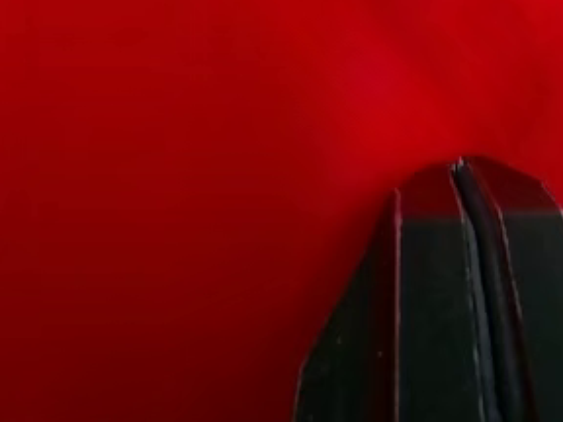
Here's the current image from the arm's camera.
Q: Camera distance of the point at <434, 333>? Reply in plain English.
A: From the lens, the point at <434, 333> is about 6 cm away.
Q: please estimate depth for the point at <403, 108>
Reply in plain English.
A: The camera sees the point at <403, 108> at a depth of 10 cm.
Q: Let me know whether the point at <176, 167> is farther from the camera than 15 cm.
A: No.
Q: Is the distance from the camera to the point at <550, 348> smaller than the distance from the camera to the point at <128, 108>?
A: Yes.
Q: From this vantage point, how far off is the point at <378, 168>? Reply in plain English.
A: The camera depth at the point at <378, 168> is 10 cm.
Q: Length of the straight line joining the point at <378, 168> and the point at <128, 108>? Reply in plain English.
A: distance from the point at <378, 168> to the point at <128, 108> is roughly 3 cm
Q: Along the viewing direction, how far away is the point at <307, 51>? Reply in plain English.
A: In this image, the depth of the point at <307, 51> is roughly 10 cm.
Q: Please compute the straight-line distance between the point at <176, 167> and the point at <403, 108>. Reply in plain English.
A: The distance of the point at <176, 167> from the point at <403, 108> is about 3 cm.
